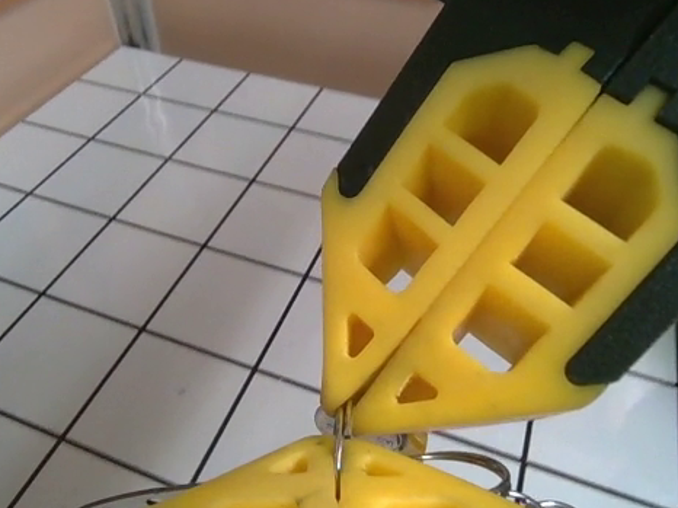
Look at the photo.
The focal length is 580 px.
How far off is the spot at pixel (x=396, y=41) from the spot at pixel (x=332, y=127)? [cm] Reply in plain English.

Around 15.3 centimeters.

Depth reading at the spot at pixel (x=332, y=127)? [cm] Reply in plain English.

It's 65.5 centimeters away.

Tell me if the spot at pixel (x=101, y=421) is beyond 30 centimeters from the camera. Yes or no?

Yes.

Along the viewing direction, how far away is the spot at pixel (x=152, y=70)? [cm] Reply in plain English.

It's 73.7 centimeters away.

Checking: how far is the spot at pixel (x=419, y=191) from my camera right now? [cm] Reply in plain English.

The depth is 9.3 centimeters.

